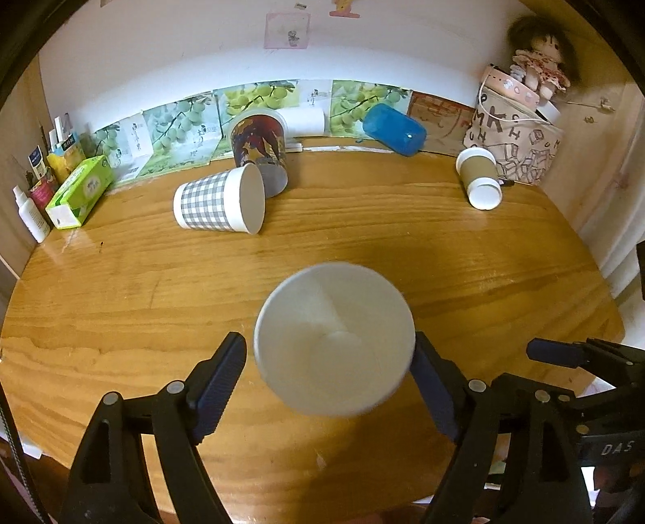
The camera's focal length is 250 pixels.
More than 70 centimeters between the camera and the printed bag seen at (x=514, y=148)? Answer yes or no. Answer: No
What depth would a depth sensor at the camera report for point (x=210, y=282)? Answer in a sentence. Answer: Point (x=210, y=282) sits about 22.0 centimeters away.
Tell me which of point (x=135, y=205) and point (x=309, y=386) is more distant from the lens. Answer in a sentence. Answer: Point (x=135, y=205) lies farther out.
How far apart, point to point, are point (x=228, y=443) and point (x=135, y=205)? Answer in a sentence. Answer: My estimate is 34.0 centimeters.
